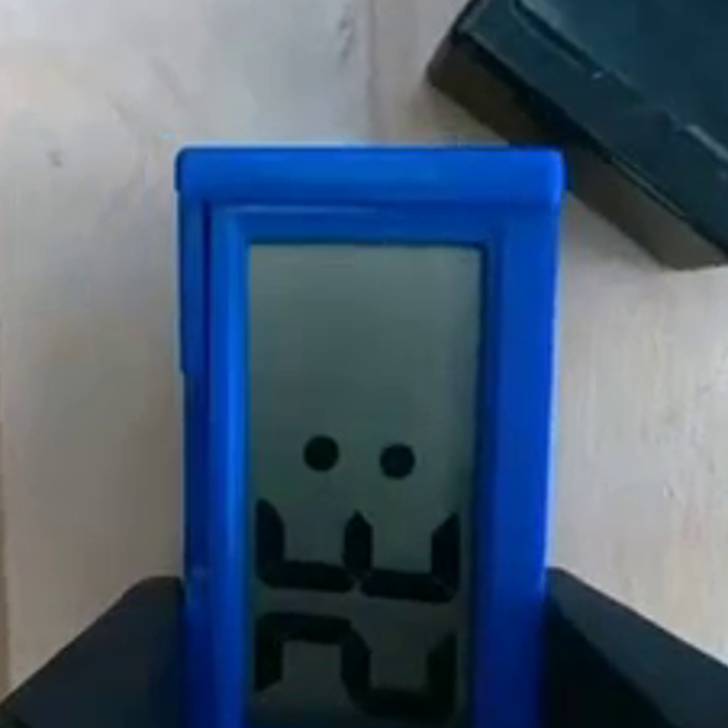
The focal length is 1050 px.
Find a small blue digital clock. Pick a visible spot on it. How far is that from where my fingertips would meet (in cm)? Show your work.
Where the fingertips would meet: pixel (374, 612), depth ≈ 10.9 cm
Small blue digital clock: pixel (368, 256), depth ≈ 8.9 cm
Forward = object depth - fingertip depth = 8.9 - 10.9 = -2.0 cm
Right of the fingertips ≈ -0.2 cm
Down from the fingertips ≈ -3.4 cm
Straight-line distance = sqrt(forward^2 + right^2 + down^2) = sqrt((-2.0)^2 + (-0.2)^2 + (-3.4)^2) = 3.9 cm
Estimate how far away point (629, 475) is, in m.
0.110
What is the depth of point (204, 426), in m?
0.090
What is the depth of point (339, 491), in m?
0.092
